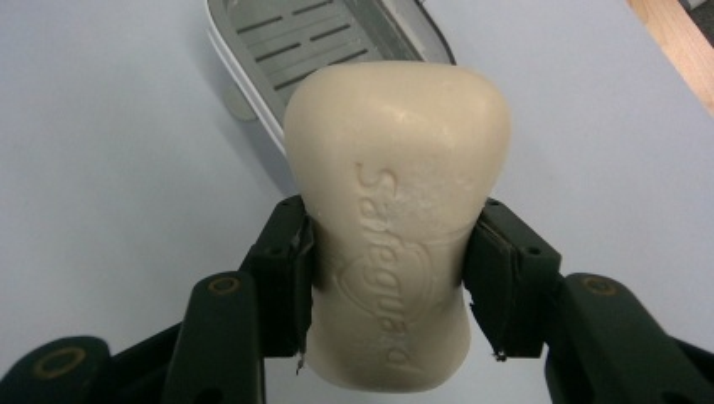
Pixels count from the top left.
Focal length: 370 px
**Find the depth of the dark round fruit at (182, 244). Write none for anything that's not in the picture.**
none

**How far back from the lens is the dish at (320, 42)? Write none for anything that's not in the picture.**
Looks like 18.3 centimetres.

